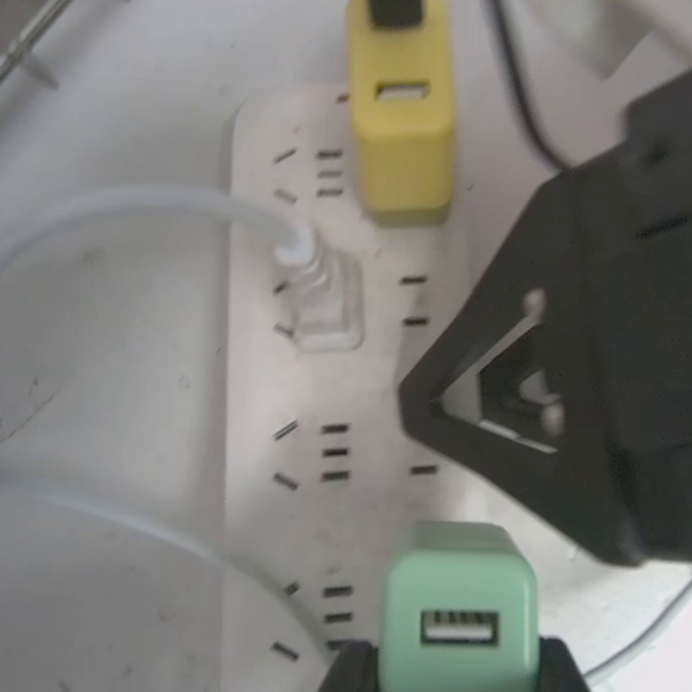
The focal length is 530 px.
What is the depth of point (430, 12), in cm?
14.0
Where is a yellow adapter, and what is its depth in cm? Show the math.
Position in the image: (402, 104)
Edges: (351, 110), (454, 104)
Apparent size = √((454 - 351)² + (110 - 104)²) = 103 px
True size ≈ 2.7 cm
Depth = focal length · true size / apparent size = 530 · 2.7 / 103 = 13.9 cm
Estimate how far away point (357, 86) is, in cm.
13.9
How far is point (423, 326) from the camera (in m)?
0.173
